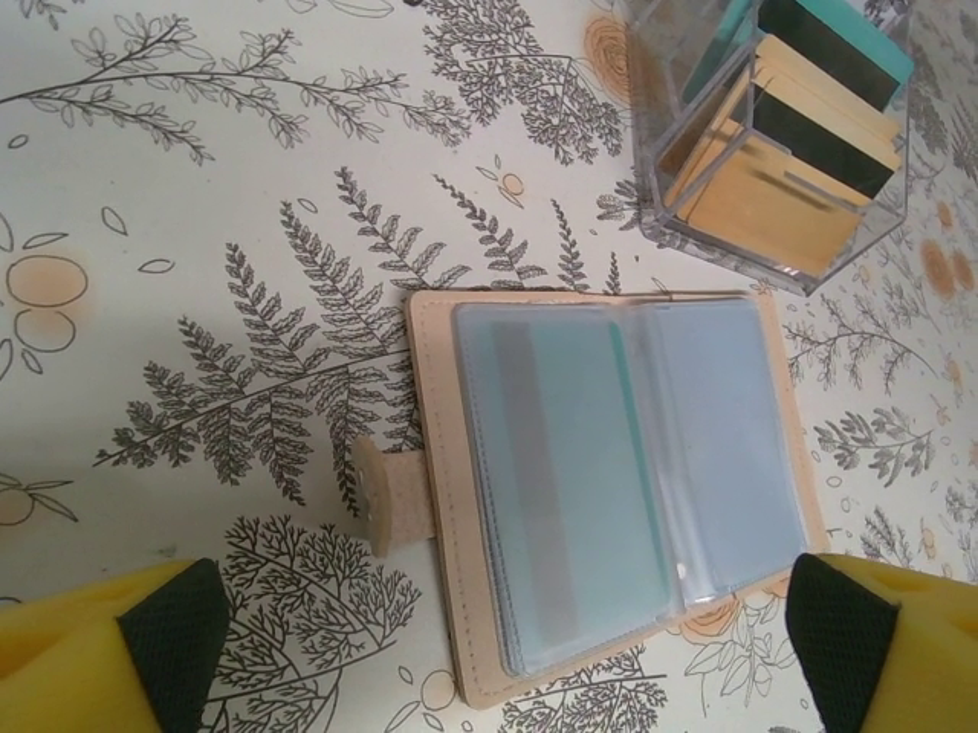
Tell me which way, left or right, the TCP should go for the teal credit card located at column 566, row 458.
right
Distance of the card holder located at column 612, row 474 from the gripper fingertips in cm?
8.5
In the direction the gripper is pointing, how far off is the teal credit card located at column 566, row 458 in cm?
6.8
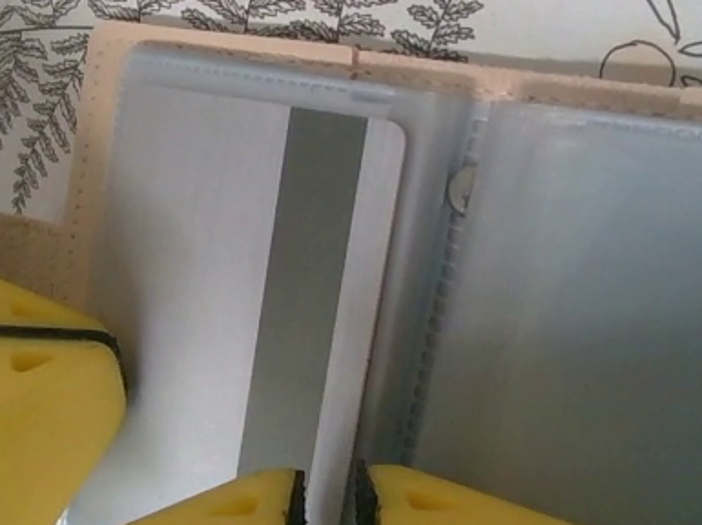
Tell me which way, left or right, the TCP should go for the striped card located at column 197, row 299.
left
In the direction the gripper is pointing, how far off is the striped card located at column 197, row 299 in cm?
2.7
